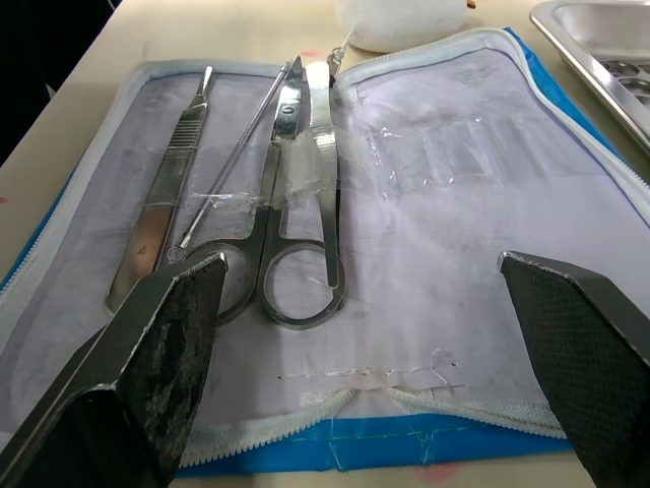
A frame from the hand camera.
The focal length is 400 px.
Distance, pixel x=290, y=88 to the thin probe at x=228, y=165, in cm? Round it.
5
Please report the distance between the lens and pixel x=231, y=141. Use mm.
131
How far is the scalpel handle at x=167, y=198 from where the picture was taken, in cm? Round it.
12
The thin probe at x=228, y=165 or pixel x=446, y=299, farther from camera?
thin probe at x=228, y=165
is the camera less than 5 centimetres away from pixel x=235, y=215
no
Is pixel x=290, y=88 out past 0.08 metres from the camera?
yes
